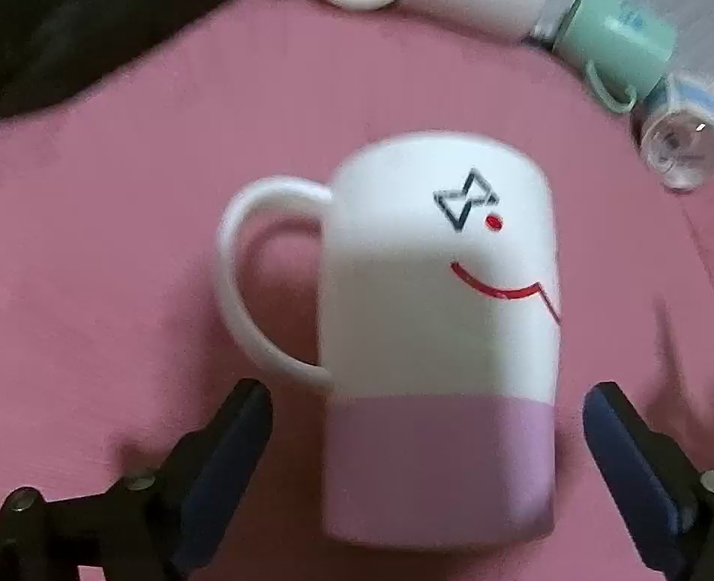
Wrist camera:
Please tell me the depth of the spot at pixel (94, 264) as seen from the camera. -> ~0.156 m
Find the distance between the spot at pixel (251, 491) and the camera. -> ~0.137 m
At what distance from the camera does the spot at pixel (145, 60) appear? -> ~0.216 m
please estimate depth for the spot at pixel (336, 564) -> ~0.132 m
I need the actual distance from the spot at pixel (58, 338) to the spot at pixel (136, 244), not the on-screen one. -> ~0.048 m
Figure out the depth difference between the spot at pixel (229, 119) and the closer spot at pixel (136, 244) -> ~0.042 m
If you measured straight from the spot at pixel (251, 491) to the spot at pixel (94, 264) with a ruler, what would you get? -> ~0.100 m
